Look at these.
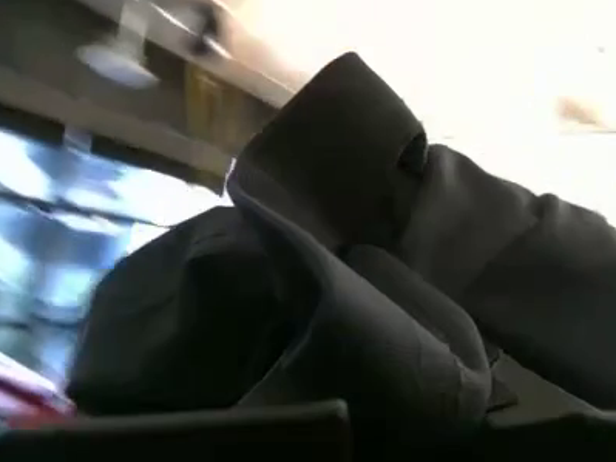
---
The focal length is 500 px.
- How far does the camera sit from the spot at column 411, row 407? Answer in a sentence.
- I'd estimate 7.0 cm.
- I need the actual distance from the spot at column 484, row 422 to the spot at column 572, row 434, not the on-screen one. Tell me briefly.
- Just about 1.9 cm.
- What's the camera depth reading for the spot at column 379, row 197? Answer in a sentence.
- Its depth is about 13.2 cm.
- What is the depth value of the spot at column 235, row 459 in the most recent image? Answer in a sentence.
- That's 3.7 cm.
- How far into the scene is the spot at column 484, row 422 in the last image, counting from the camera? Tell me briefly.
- About 5.7 cm.
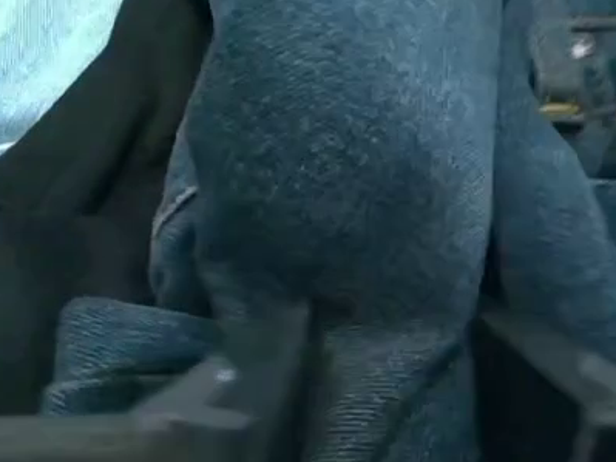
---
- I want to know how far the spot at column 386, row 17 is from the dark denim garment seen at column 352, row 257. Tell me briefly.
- Roughly 4.2 cm.
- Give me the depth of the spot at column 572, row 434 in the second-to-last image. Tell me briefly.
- About 3.8 cm from the camera.
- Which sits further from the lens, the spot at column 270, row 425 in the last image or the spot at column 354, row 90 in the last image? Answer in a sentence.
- It would be the spot at column 354, row 90 in the last image.
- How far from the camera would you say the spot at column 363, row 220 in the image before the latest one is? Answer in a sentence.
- I'd say 13.1 cm.
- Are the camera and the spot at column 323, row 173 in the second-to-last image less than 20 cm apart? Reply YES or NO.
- YES.
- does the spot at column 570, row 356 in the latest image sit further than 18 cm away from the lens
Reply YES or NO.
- NO.
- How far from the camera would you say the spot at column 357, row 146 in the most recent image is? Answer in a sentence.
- It's about 8.7 cm away.
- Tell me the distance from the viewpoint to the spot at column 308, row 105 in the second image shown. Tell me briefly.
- Close to 8.8 cm.
